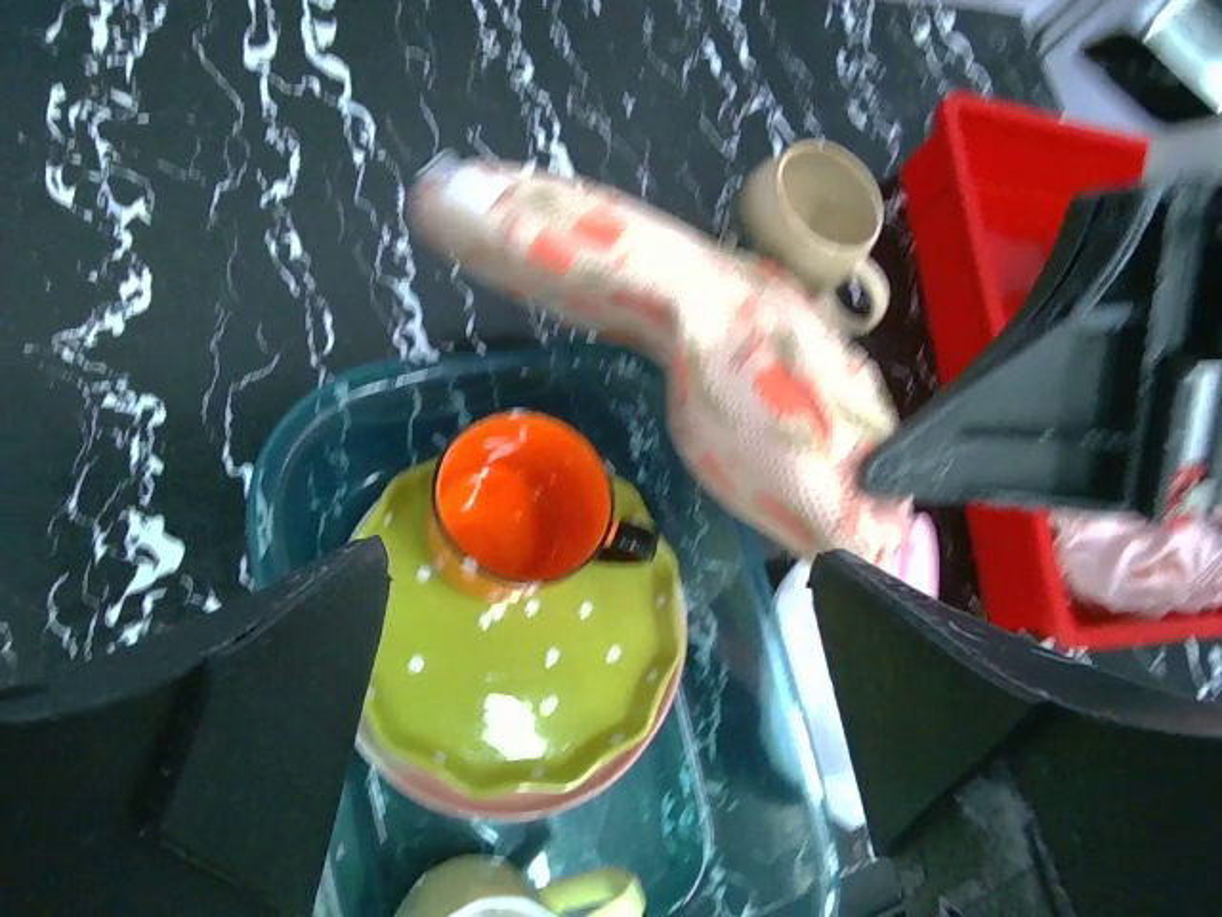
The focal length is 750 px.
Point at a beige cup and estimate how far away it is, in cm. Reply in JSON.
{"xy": [468, 887], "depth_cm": 31.6}
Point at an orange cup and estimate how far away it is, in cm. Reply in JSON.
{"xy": [524, 495], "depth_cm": 43.8}
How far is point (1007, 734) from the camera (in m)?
0.080
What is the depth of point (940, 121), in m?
0.593
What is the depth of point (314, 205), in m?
0.470
